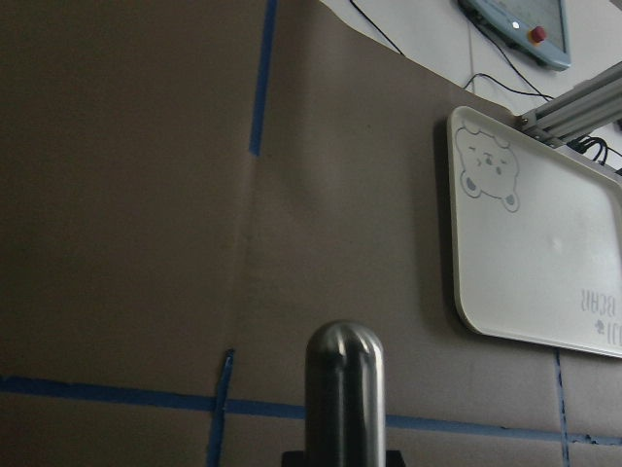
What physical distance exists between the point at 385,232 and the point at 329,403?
0.971 feet

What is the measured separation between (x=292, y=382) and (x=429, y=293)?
172mm

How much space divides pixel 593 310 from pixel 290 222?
445 mm

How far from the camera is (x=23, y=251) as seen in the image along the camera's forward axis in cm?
28.1

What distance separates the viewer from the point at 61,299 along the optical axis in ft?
0.93

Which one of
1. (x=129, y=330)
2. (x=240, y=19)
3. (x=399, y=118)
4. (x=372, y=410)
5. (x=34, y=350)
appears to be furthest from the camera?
(x=399, y=118)

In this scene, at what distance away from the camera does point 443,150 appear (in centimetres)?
51.4

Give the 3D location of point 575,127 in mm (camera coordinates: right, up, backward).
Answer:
(342, 140, -584)

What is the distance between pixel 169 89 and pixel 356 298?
233 mm

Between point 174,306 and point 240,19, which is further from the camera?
point 240,19

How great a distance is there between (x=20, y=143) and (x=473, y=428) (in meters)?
0.45

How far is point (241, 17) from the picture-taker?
0.41 m

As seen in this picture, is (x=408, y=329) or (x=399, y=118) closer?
(x=408, y=329)

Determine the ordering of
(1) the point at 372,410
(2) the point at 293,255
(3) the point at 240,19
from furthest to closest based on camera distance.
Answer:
(3) the point at 240,19 > (2) the point at 293,255 > (1) the point at 372,410

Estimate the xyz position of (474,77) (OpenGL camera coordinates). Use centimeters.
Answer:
(28.2, 27.4, -78.0)

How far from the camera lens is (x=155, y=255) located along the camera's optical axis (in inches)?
12.64

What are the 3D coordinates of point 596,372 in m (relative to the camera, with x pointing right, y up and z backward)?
(0.352, -0.168, -0.557)

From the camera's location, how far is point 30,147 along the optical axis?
0.30 meters

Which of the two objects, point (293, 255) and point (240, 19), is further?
point (240, 19)

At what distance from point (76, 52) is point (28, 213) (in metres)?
0.13

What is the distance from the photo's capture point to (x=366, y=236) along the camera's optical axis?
1.390 feet

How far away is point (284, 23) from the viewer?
0.43m

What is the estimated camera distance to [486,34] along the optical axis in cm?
83.7
